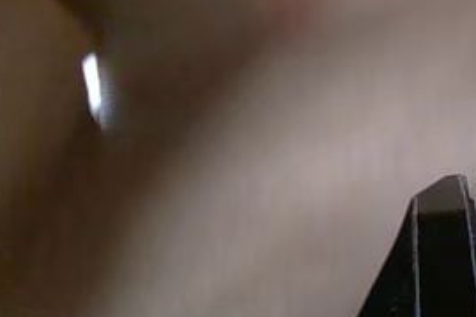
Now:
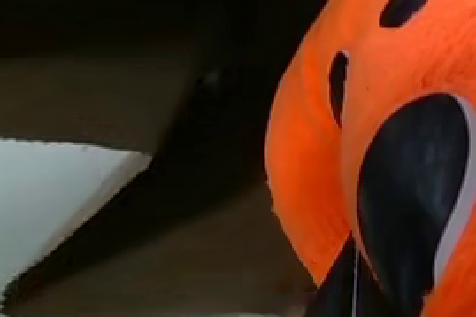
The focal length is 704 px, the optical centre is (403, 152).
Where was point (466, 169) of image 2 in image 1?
moved
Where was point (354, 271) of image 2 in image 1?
on the gripper
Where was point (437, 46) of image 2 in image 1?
moved
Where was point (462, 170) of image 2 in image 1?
moved
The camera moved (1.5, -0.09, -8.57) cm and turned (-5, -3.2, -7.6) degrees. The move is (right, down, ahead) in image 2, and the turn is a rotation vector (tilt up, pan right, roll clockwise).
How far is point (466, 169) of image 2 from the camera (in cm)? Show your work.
Same point in image 1: it moved, so can't triangulate
Estimated depth ≈ 6.0 cm
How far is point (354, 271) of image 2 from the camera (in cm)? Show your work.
Same point in image 1: it moves with the camera, so can't triangulate
Estimated depth ≈ 7.4 cm
